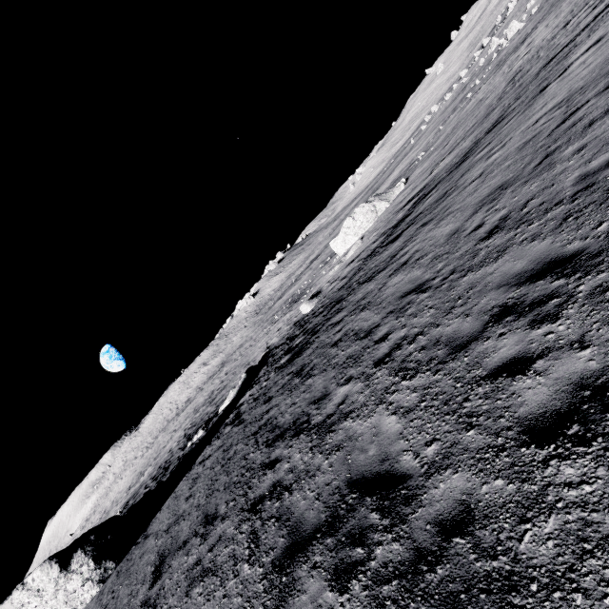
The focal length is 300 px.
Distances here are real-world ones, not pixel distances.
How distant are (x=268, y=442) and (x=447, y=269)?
22.7 feet

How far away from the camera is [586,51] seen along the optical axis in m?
11.9

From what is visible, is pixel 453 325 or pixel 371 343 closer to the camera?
pixel 453 325

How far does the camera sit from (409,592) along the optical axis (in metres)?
2.88

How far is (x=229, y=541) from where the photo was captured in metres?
6.19

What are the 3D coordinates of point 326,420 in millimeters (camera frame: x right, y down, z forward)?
(515, 2665, 7020)

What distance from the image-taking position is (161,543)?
31.1 ft

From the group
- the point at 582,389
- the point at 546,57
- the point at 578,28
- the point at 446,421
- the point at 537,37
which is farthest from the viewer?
the point at 537,37

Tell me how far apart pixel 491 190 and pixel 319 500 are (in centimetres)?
1003

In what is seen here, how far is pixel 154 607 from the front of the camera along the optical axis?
21.4 feet

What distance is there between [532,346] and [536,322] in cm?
47

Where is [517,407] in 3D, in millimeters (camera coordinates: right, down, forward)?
(2408, 1169, 3447)

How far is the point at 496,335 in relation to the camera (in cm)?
461

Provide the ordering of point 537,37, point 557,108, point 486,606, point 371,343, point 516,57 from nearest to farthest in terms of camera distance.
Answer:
1. point 486,606
2. point 371,343
3. point 557,108
4. point 537,37
5. point 516,57

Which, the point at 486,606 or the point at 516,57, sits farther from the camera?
the point at 516,57

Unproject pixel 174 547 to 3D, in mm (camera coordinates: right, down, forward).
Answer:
(-3546, 6637, 8312)

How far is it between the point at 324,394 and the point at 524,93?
18269 mm

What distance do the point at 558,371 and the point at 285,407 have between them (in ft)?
26.2

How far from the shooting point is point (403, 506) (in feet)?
12.0

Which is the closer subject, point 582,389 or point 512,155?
point 582,389

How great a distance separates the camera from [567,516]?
2.40 metres

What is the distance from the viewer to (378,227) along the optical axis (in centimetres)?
2488

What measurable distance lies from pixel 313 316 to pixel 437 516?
16.6m
